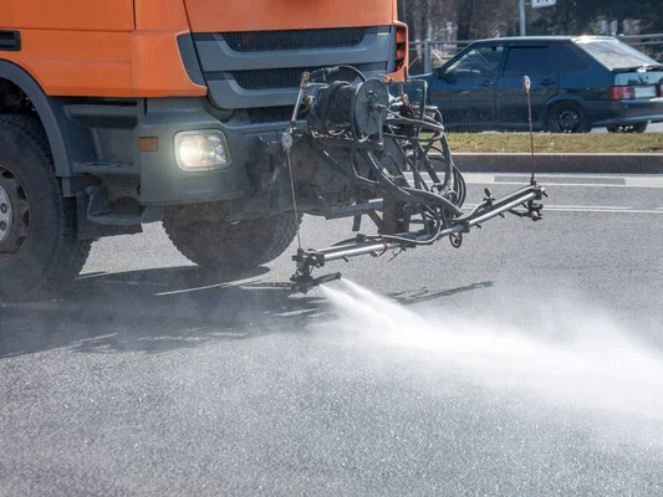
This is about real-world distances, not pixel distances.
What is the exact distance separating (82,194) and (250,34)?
128 cm

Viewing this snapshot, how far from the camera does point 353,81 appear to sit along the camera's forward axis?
26.2 feet

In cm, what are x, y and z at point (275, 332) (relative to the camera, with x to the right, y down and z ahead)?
(-29, 43, 704)

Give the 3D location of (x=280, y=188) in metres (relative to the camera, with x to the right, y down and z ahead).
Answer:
(-0.28, -0.33, 7.43)

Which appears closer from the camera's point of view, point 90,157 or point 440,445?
point 440,445

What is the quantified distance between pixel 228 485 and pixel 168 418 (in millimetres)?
882

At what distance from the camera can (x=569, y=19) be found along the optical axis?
4281cm

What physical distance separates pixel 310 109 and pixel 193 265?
6.46 feet

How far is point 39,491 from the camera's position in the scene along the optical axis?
4.76 meters

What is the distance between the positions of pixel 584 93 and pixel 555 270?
10322 mm

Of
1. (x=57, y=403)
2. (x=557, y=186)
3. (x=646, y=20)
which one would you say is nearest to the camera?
(x=57, y=403)

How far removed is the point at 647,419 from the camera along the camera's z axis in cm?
535

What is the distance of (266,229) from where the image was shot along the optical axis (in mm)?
8674

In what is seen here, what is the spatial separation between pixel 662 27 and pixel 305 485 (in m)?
37.9

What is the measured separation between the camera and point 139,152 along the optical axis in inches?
280

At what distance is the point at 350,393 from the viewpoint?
5836 mm

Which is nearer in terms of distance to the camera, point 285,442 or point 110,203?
point 285,442

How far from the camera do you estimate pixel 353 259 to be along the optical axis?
9.15 meters

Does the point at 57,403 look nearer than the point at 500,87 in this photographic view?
Yes

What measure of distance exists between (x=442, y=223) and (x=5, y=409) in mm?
3112

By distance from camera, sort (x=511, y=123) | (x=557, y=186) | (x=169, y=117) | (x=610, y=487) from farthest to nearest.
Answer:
(x=511, y=123) → (x=557, y=186) → (x=169, y=117) → (x=610, y=487)

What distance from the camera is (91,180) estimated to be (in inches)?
296

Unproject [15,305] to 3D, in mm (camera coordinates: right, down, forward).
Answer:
(-1794, 321, 7789)
